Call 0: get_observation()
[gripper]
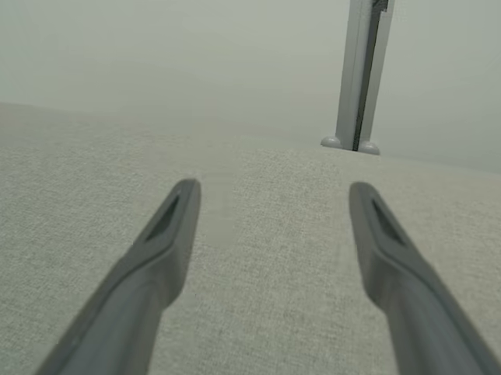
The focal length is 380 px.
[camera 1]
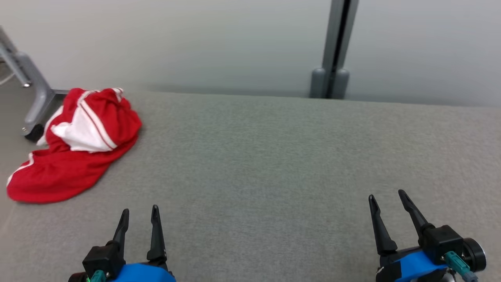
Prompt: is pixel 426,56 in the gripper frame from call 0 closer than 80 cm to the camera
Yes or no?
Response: Yes.

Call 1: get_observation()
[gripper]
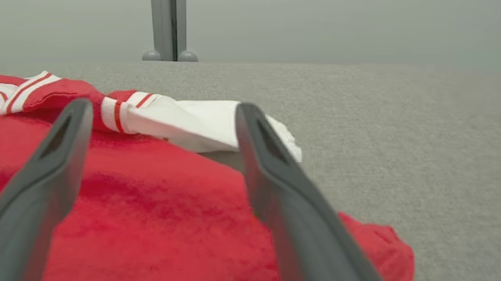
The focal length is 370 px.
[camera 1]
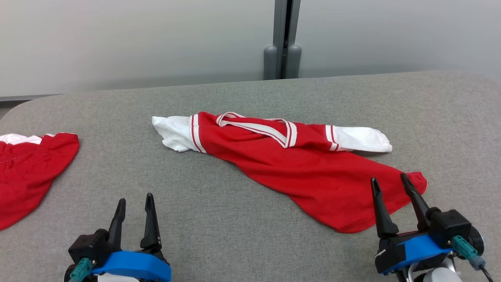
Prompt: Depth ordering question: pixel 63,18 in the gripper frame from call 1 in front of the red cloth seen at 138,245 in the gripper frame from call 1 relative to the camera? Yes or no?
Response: No.

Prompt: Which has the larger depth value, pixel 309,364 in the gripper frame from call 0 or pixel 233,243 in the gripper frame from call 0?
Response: Of pixel 309,364 in the gripper frame from call 0 and pixel 233,243 in the gripper frame from call 0, the more remote from the camera is pixel 233,243 in the gripper frame from call 0.

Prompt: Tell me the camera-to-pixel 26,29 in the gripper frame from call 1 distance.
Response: From where the picture was taken, pixel 26,29 in the gripper frame from call 1 is about 63.8 cm away.

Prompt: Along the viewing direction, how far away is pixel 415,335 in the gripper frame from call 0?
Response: The camera is separated from pixel 415,335 in the gripper frame from call 0 by 6.6 cm.

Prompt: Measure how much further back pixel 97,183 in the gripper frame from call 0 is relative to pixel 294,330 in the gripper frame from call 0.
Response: Seen from the camera, pixel 97,183 in the gripper frame from call 0 lies further off than pixel 294,330 in the gripper frame from call 0 by about 13.0 cm.

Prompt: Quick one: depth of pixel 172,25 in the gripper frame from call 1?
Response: The z-distance from the camera to pixel 172,25 in the gripper frame from call 1 is 67.6 cm.

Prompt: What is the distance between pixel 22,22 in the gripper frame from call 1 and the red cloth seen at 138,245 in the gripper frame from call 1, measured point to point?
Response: Going straight from pixel 22,22 in the gripper frame from call 1 to the red cloth seen at 138,245 in the gripper frame from call 1 covers 66.1 cm.

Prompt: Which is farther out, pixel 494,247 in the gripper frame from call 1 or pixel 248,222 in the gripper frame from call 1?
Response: Given pixel 494,247 in the gripper frame from call 1 and pixel 248,222 in the gripper frame from call 1, the farther one from the lens is pixel 494,247 in the gripper frame from call 1.

